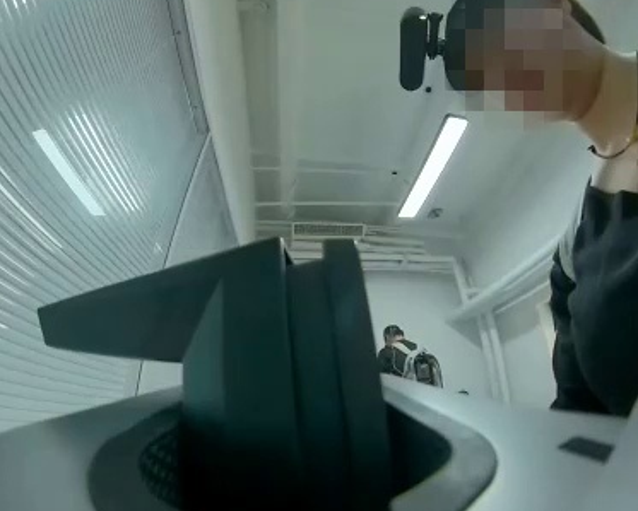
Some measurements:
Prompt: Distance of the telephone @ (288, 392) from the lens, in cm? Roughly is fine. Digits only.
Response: 7

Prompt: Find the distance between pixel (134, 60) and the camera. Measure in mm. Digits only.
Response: 524

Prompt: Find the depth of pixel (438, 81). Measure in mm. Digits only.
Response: 1906

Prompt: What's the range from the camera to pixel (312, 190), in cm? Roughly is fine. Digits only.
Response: 295

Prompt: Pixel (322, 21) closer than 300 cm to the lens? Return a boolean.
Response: true

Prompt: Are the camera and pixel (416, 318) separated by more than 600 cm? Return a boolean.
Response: false

